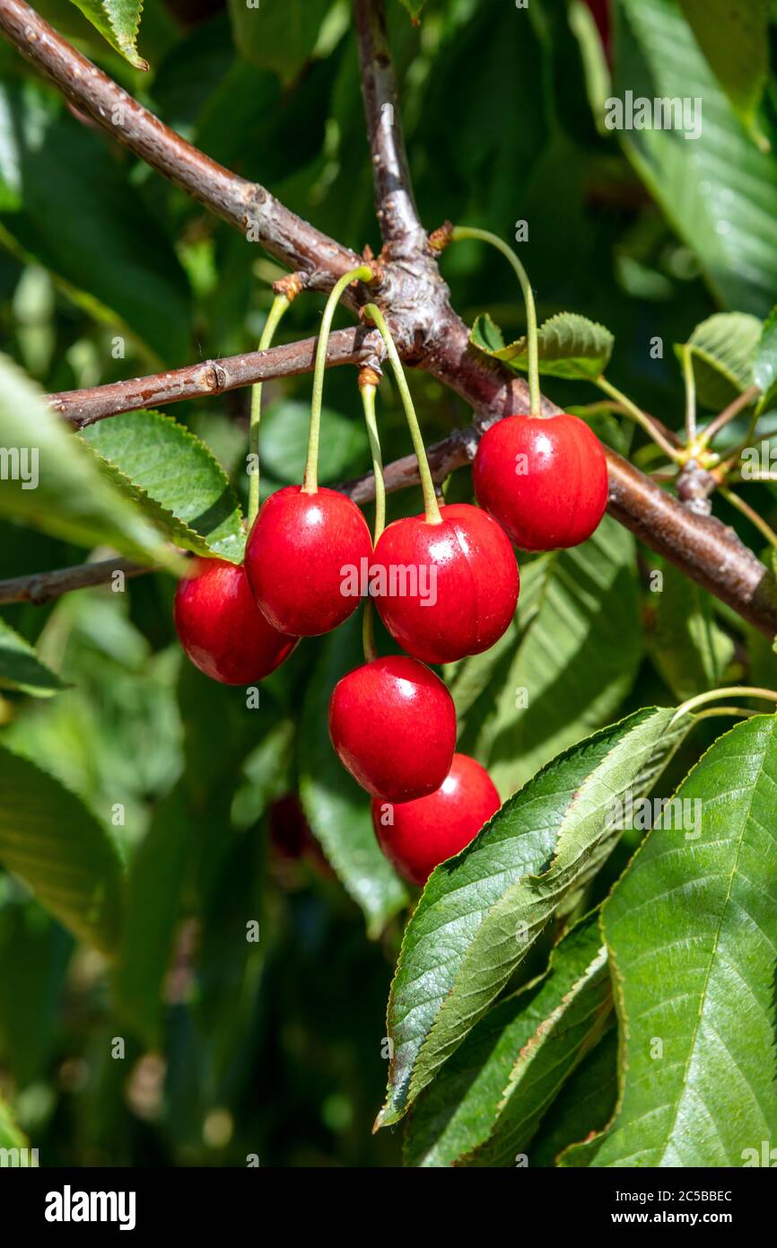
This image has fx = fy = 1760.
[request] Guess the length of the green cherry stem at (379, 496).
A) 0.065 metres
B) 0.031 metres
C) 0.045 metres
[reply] C) 0.045 metres
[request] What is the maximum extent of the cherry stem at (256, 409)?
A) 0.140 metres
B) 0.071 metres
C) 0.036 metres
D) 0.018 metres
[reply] C) 0.036 metres
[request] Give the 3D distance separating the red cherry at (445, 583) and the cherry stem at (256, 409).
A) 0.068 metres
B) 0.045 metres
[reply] B) 0.045 metres
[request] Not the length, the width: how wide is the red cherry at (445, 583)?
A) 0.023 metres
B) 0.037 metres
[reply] A) 0.023 metres
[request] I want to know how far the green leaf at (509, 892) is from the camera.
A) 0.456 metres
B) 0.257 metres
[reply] B) 0.257 metres
